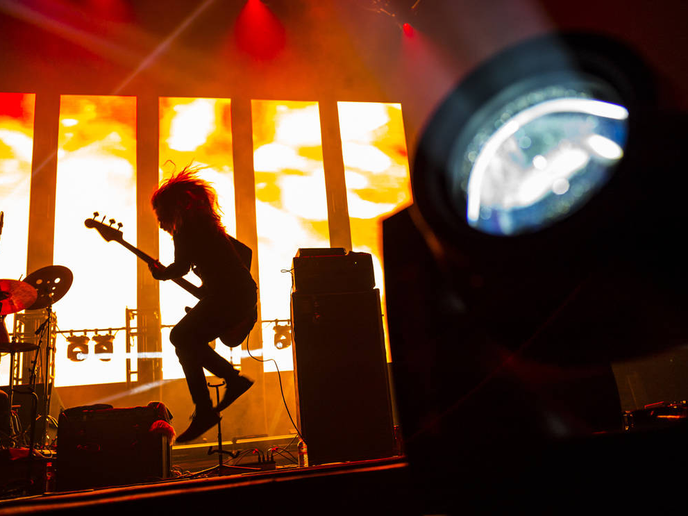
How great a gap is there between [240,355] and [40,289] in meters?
2.47

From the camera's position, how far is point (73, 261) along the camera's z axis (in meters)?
5.70

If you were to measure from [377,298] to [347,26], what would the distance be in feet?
17.5

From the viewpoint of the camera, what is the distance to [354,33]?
6796 millimetres

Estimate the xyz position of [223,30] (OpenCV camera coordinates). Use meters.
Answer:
(-1.55, -2.94, 6.53)

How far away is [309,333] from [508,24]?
11.2 feet

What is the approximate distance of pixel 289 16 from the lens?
650cm

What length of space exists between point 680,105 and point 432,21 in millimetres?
6529

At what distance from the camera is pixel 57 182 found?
6022 mm

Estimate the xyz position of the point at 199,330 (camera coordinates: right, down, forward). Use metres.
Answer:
(-0.67, 0.33, 2.33)

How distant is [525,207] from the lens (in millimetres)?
345

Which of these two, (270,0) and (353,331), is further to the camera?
(270,0)

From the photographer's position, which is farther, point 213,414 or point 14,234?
point 14,234

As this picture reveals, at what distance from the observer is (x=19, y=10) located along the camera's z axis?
6111mm

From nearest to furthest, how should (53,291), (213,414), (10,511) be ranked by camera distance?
(10,511)
(213,414)
(53,291)

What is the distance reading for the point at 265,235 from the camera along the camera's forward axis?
6079 mm

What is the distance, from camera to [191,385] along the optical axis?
7.58 ft

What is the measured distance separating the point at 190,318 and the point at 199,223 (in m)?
0.45

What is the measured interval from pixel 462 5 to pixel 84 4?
4.46m

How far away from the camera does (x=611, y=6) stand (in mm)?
1520

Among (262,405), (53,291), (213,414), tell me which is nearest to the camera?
(213,414)

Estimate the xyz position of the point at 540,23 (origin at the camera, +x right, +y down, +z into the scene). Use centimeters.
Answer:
(134, -160, 342)

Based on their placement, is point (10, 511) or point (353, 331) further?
point (353, 331)
